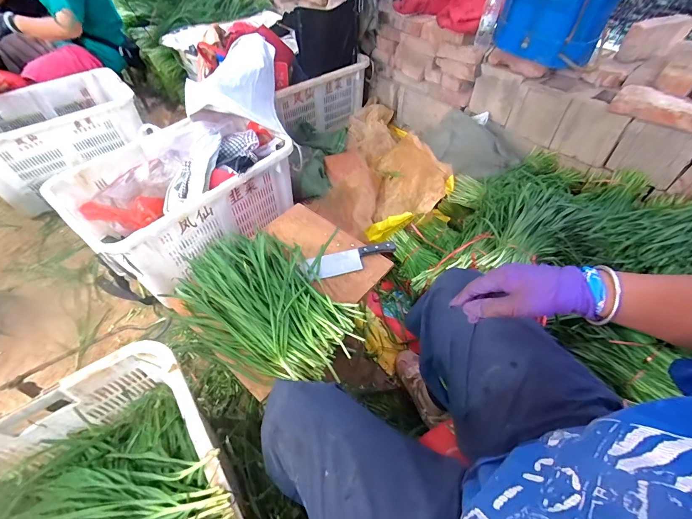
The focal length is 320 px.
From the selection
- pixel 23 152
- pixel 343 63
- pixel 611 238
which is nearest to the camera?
pixel 611 238

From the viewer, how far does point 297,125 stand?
1590 mm

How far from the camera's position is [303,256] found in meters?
0.862

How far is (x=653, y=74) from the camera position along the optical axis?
1096mm

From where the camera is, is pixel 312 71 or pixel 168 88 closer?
pixel 312 71

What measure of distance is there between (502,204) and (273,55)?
3.714 ft

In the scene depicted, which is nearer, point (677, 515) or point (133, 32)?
point (677, 515)

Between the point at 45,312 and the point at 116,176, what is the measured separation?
20.94 inches

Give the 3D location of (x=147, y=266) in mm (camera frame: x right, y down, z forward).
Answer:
(-560, 21, 913)

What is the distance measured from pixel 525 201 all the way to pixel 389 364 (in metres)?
0.593

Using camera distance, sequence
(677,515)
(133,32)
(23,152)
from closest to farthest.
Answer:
1. (677,515)
2. (23,152)
3. (133,32)

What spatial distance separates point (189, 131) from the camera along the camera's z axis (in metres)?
1.162

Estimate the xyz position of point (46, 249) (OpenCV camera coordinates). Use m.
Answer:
(-1.207, -0.041, 1.302)

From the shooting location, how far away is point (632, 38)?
3.618 feet

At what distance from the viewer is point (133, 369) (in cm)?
64.3

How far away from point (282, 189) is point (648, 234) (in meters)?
1.123

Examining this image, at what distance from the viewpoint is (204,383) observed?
0.934m

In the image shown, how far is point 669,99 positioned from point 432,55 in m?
0.936

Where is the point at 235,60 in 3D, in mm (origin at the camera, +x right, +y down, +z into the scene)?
(-411, -738, 1199)

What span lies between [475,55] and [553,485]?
5.200 feet

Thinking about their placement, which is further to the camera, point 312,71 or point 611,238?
point 312,71

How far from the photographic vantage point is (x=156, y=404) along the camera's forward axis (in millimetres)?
683

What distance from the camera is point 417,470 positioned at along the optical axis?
16.10 inches
